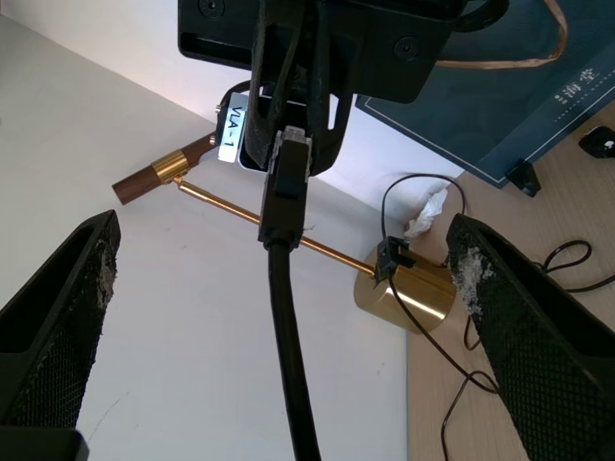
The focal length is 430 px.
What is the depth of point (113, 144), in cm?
68.4
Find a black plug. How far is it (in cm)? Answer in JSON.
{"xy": [599, 143], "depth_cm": 47.9}
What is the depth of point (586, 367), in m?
0.063
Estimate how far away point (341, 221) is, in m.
0.792
